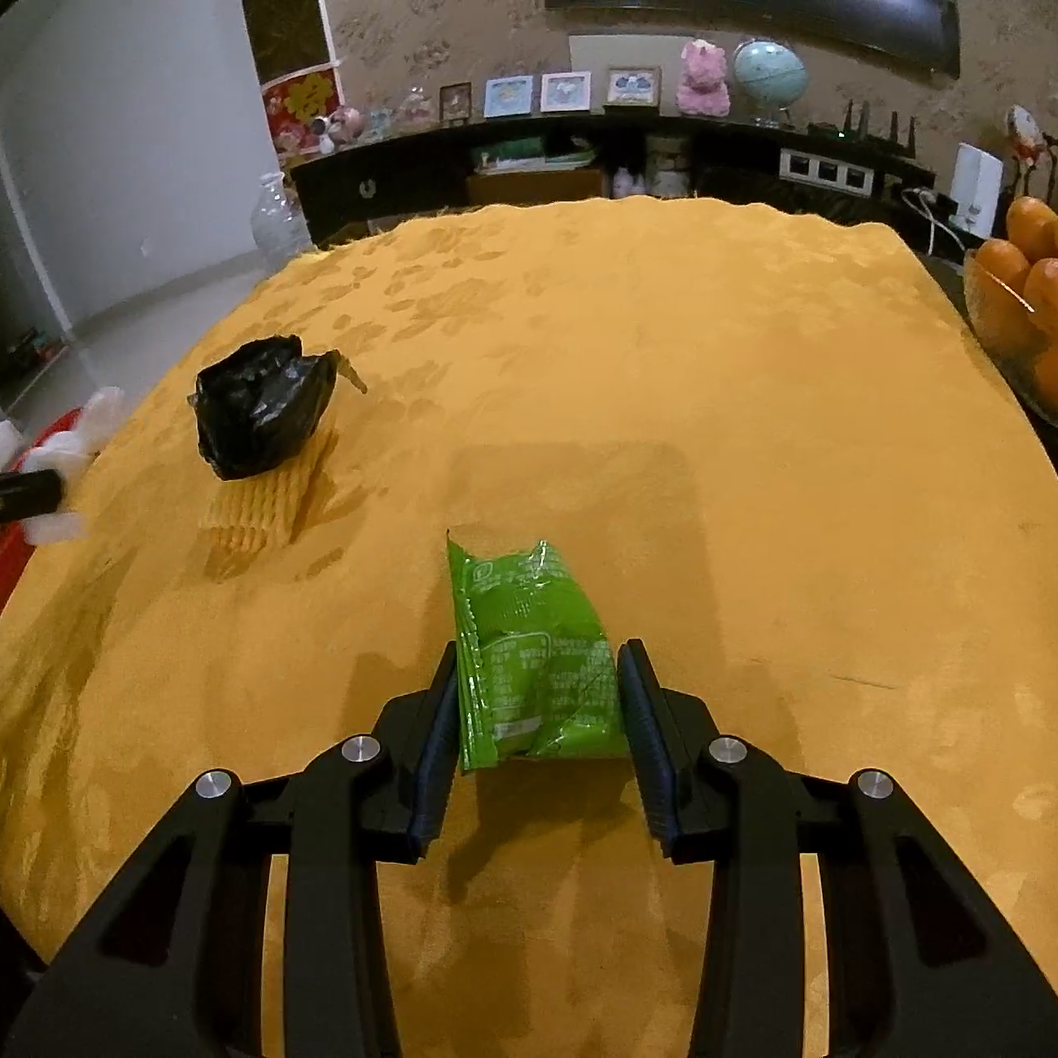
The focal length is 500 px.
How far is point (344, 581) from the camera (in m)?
0.165
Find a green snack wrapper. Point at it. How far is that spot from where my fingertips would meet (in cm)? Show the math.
Where the fingertips would meet: pixel (549, 673), depth ~ 12.9 cm
Green snack wrapper: pixel (534, 652), depth ~ 10.3 cm
Forward = object depth - fingertip depth = 10.3 - 12.9 = -2.6 cm
Right of the fingertips ~ -0.3 cm
Down from the fingertips ~ -1.2 cm
Straight-line distance = sqrt(forward**2 + right**2 + down**2) = sqrt((-2.6)**2 + (-0.3)**2 + (-1.2)**2) = 2.9 cm
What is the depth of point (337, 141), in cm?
102.6
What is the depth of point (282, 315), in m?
0.326
